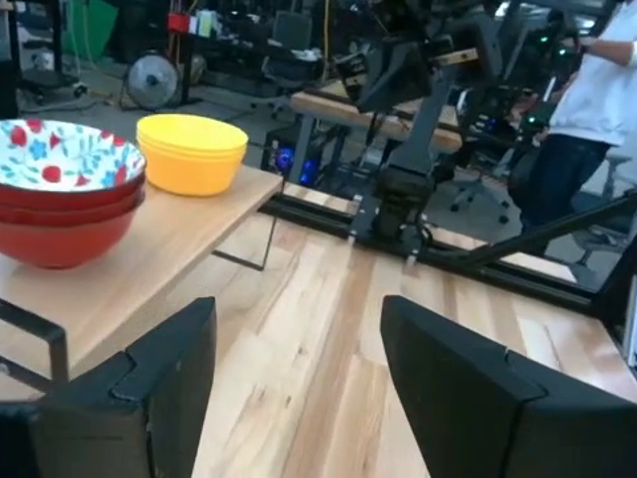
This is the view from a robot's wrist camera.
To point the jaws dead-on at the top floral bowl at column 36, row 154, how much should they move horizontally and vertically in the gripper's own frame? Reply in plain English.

The gripper is lined up with the top floral bowl at column 36, row 154 once it moves 0.185 m left and 0.007 m up.

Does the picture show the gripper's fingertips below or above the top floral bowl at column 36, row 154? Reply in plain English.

In the picture, the gripper's fingertips are below the top floral bowl at column 36, row 154.

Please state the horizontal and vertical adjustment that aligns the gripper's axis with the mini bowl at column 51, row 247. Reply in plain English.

To line the gripper up with the mini bowl at column 51, row 247 in its own frame, it should move 0.143 m left and 0.038 m down.

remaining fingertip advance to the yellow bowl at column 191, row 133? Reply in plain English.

In the gripper's forward direction, the gap from the tips to the yellow bowl at column 191, row 133 measures 0.407 m.

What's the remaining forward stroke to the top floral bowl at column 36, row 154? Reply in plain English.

For the fingertips to be even with the top floral bowl at column 36, row 154, the arm must advance 0.233 m.

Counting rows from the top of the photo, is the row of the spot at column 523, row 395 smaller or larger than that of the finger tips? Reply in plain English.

The row number is larger for the spot at column 523, row 395.

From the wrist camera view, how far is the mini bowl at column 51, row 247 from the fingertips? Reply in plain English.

The gap between the jaw tips and the mini bowl at column 51, row 247 is about 0.213 m.

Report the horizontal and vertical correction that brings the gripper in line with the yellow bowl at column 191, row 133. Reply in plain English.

Lining the jaws up with the yellow bowl at column 191, row 133 requires a translation of 0.094 m left and 0.005 m up.

